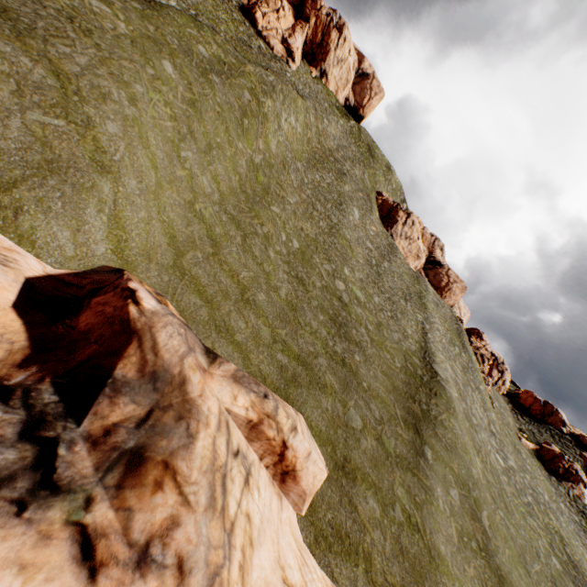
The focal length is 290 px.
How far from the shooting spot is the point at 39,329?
24.7 ft

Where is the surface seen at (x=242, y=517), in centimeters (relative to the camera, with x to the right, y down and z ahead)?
(-131, 578, 756)

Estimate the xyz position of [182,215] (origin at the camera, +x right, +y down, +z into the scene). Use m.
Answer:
(-5.93, -4.17, 15.62)

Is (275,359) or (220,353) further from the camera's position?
(275,359)

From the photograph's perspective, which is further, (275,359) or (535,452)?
(535,452)

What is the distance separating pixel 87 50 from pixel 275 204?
15.3m

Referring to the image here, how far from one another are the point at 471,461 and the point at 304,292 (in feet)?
59.1

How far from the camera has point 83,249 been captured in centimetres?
1021

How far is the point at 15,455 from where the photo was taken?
17.4 feet

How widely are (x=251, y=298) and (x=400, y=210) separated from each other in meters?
46.1

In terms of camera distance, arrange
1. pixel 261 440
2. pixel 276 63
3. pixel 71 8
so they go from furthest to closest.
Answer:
pixel 276 63 → pixel 71 8 → pixel 261 440

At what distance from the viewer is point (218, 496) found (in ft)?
22.7

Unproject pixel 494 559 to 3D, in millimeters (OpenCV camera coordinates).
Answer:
(11972, 15790, 17453)

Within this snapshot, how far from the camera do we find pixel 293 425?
10586 mm

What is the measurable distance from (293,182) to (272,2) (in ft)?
149

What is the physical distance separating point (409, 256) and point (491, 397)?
25255mm

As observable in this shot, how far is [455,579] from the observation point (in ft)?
46.6

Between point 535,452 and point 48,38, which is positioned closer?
point 48,38

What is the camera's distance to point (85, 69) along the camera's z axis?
12.5 m

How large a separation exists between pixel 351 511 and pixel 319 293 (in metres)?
14.6

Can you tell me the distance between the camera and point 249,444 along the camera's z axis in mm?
9906

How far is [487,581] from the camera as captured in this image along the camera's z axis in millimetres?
15797

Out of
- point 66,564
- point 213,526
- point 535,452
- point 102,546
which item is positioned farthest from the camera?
point 535,452
